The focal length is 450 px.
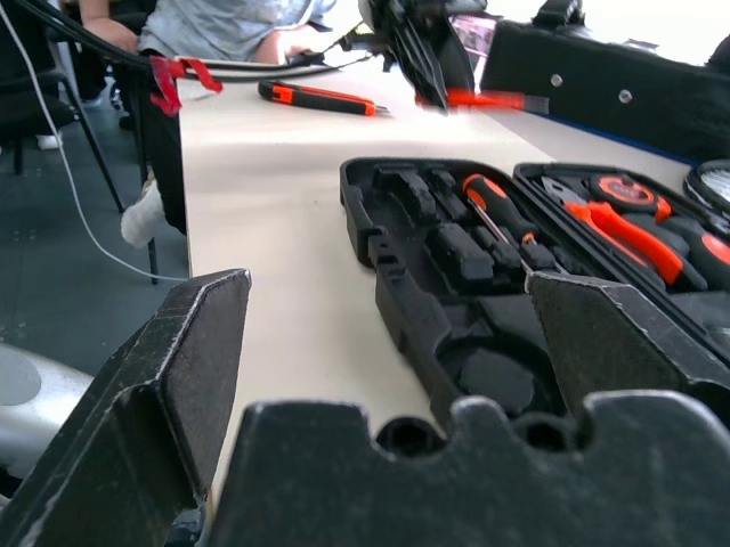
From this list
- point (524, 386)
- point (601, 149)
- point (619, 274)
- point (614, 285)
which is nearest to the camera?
point (614, 285)

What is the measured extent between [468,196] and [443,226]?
73 millimetres

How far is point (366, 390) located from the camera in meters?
0.199

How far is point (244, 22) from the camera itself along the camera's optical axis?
40.67 inches

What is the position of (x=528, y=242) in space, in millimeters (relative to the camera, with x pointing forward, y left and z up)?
(289, -108, 18)

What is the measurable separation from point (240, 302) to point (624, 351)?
72 mm

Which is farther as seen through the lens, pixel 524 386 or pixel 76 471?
pixel 524 386

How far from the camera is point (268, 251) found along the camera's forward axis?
0.911 feet

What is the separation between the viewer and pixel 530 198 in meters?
0.311

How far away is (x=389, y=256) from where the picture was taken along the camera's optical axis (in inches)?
9.51

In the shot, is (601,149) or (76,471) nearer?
(76,471)

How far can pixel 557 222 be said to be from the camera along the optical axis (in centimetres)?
28.6

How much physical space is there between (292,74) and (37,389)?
47.9 cm

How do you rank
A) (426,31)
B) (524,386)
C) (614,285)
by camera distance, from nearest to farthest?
(614,285) < (524,386) < (426,31)

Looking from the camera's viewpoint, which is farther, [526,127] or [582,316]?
[526,127]

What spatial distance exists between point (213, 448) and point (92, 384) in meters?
0.023

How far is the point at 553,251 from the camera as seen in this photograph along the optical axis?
0.271 meters

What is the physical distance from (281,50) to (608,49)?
0.759m

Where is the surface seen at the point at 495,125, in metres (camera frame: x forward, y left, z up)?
(0.575, -0.174, 0.185)

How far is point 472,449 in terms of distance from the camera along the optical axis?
0.152ft

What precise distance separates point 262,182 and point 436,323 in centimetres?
20.0

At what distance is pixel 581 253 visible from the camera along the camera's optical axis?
0.266 meters

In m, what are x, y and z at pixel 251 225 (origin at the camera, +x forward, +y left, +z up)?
(0.299, 0.072, 0.030)
